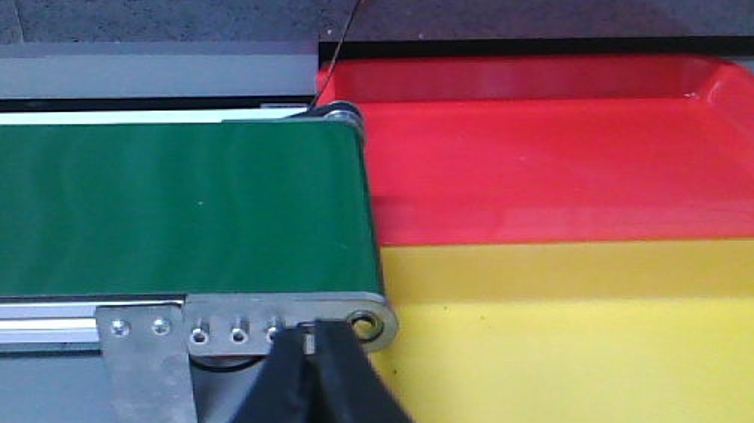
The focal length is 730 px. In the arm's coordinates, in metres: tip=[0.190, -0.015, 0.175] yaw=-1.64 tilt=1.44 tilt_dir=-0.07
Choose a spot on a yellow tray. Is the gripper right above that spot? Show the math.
Yellow tray: at (581, 363)
Spot straight below the gripper: below the image
Gap right in the image ≈ 0.118 m
Gap up in the image ≈ 0.175 m
Image right, in the arm's axes = (cos(yaw), sin(yaw)) = (cos(-1.64), sin(-1.64)) = (-0.069, -0.998)
Image up, in the arm's axes = (-sin(yaw), cos(yaw)) = (0.998, -0.069)
Move = gap right × image right + gap up × image up = 0.118 × (-0.069, -0.998) + 0.175 × (0.998, -0.069) = (0.167, -0.130) m
New position = tip + move = (0.190, -0.015) + (0.167, -0.130) = (0.357, -0.145) m
Length of the move = √(0.167² + (-0.130)²) = 0.212 m
Lined up (within 0.02 m)? 0.212 ≥ 0.02, so no
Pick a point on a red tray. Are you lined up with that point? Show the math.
Red tray: at (552, 147)
Spot straight below the gripper: below the image
Gap right in the image ≈ 0.168 m
Gap up in the image ≈ 0.388 m
Image right, in the arm's axes = (cos(yaw), sin(yaw)) = (cos(-1.64), sin(-1.64)) = (-0.069, -0.998)
Image up, in the arm's axes = (-sin(yaw), cos(yaw)) = (0.998, -0.069)
Move = gap right × image right + gap up × image up = 0.168 × (-0.069, -0.998) + 0.388 × (0.998, -0.069) = (0.376, -0.194) m
New position = tip + move = (0.190, -0.015) + (0.376, -0.194) = (0.566, -0.209) m
Length of the move = √(0.376² + (-0.194)²) = 0.423 m
Lined up (within 0.02 m)? 0.423 ≥ 0.02, so no
